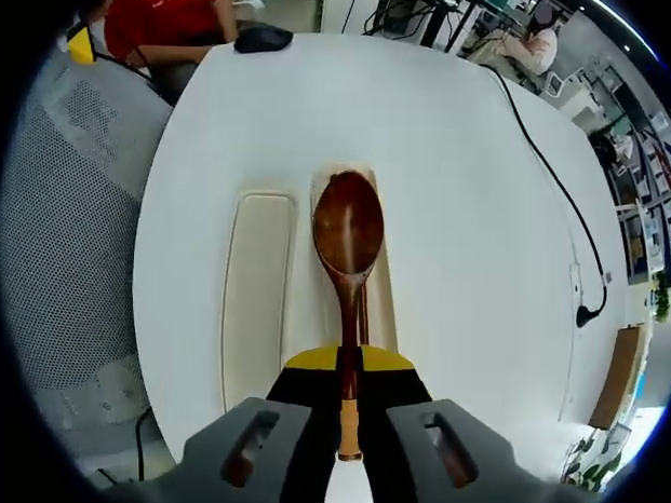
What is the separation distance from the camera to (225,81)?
0.732ft

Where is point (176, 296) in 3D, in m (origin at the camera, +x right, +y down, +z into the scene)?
(-0.142, 0.041, 0.165)

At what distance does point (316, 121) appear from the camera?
0.704 ft

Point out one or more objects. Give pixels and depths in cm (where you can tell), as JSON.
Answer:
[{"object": "worktop", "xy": [472, 208], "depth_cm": 20.9}, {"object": "chair", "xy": [68, 230]}, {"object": "cutlery case", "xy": [378, 275], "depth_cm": 17.8}, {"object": "wooden spoon", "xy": [348, 243], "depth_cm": 13.0}]

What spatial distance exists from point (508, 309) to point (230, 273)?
0.909 ft

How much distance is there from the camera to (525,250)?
20.7 cm

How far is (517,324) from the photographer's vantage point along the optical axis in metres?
0.187

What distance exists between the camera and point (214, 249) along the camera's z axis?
17.7 centimetres

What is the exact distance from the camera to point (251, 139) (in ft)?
0.667

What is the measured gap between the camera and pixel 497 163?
0.758 feet

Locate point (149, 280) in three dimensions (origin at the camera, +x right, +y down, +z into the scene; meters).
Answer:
(-0.179, 0.029, 0.165)

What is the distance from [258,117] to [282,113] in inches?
1.06

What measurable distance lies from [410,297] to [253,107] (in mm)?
261

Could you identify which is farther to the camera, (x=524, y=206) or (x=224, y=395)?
(x=524, y=206)

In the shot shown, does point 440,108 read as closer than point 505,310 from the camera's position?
No

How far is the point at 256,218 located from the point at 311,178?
0.200 ft

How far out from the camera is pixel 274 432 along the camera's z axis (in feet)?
0.155

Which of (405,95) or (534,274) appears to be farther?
(405,95)
